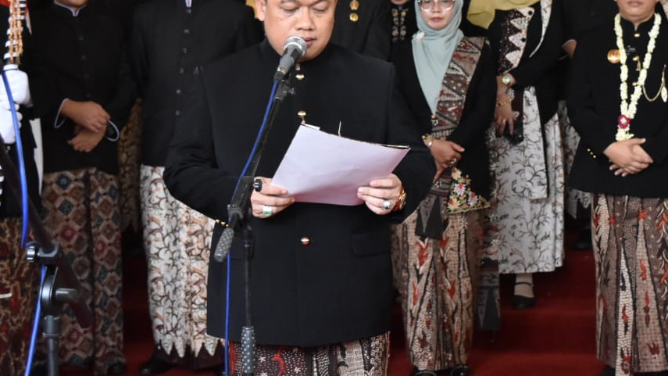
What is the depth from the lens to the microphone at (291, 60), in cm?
243.6
